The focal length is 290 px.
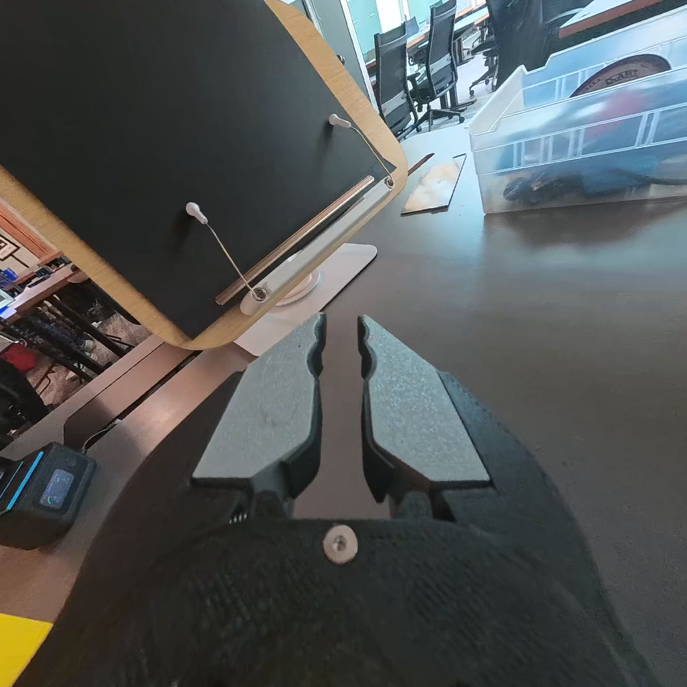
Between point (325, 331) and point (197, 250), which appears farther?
point (197, 250)

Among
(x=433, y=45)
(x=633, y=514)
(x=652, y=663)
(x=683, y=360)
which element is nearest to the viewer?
(x=652, y=663)

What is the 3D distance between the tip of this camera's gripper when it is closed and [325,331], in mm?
30

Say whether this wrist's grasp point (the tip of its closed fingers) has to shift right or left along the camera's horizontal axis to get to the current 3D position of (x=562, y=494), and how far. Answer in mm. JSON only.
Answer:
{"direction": "right", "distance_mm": 115}

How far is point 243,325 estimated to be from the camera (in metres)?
0.250

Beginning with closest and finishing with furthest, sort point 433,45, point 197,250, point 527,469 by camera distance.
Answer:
point 527,469, point 197,250, point 433,45

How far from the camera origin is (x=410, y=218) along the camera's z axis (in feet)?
1.434

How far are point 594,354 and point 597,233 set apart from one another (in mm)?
151

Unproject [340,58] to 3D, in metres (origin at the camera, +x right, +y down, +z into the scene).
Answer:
(-0.007, -0.707, 0.715)

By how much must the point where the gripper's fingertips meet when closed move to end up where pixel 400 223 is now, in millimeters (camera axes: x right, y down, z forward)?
(87, -168, 286)

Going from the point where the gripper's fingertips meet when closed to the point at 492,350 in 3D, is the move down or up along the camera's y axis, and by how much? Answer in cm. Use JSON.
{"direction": "down", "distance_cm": 2.0}

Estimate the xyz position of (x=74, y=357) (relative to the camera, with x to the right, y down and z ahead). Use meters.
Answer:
(-1.961, 0.100, 2.102)

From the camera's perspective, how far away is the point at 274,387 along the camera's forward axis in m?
0.089

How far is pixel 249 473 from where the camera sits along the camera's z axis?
65 millimetres

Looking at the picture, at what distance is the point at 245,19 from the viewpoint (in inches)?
11.17

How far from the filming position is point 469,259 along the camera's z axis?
316mm

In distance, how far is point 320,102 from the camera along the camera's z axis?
30.5 centimetres

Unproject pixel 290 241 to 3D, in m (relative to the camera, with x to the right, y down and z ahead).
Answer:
(-0.049, -0.095, 0.268)

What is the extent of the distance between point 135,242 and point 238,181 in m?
0.102

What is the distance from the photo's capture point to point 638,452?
5.96 inches

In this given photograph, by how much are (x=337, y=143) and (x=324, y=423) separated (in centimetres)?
28.8

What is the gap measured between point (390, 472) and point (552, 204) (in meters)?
0.382

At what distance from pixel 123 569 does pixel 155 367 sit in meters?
0.441

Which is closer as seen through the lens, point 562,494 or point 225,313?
point 562,494

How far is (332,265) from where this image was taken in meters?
0.421

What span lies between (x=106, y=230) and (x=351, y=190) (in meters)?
0.219

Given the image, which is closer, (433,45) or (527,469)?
(527,469)
